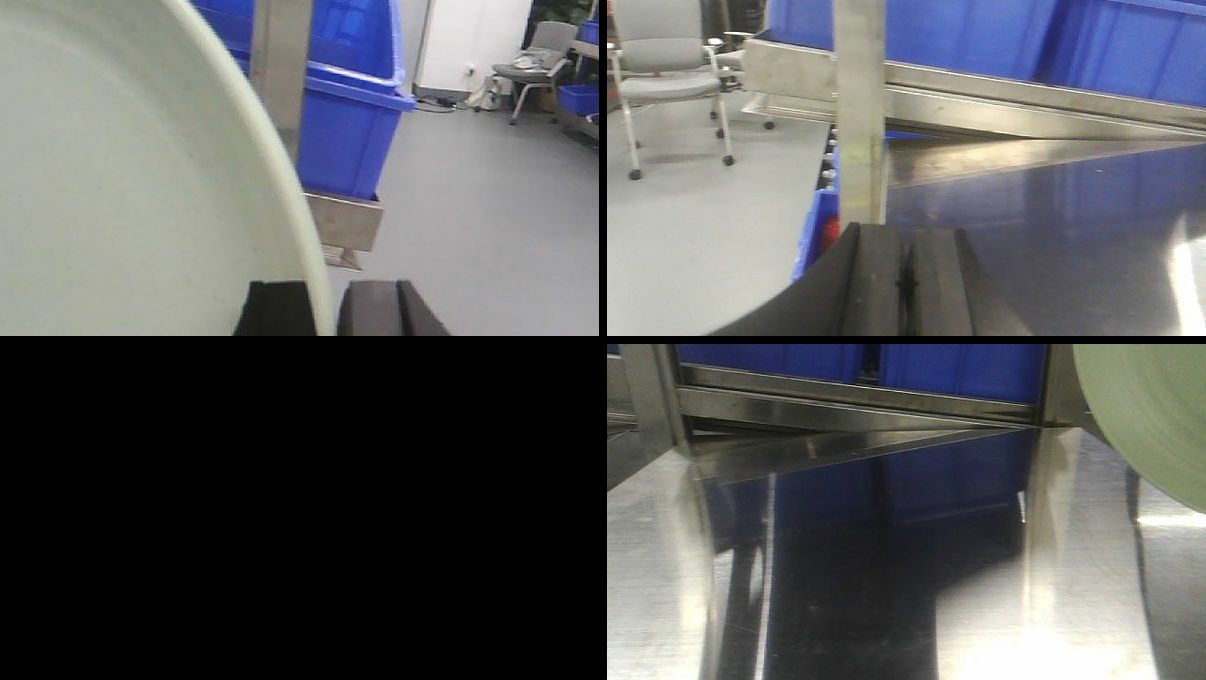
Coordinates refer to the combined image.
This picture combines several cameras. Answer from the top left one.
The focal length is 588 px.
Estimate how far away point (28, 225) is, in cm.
15.5
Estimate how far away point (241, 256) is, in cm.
13.3
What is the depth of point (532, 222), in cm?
275.0
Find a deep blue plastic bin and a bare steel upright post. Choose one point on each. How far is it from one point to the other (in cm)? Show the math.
Deep blue plastic bin: at (349, 53), depth ≈ 101.9 cm
Bare steel upright post: at (286, 3), depth ≈ 61.9 cm
Difference in the image plane ≈ 8.3 cm
Depth difference = 101.9 − 61.9 = 40.0 cm
Distance = √(difference in the image plane² + depth difference²) = √(8.3² + 40.0²) = 40.9 cm
